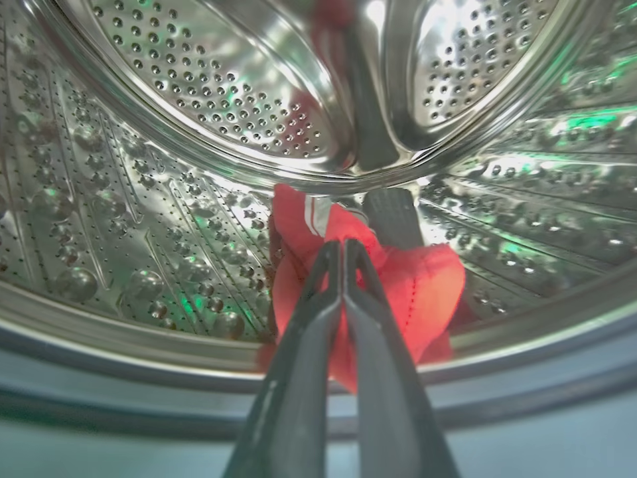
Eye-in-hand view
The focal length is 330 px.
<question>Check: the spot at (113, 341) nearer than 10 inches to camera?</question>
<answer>yes</answer>
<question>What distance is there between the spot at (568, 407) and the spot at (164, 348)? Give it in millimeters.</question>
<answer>roughly 203 millimeters</answer>
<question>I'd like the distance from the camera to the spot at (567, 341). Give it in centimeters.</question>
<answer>roughly 15.4 centimeters</answer>
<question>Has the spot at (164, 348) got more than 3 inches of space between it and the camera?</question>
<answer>yes</answer>
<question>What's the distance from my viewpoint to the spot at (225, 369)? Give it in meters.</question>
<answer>roughly 0.189 meters</answer>
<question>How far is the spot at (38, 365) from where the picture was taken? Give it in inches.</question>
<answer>roughly 5.4 inches</answer>
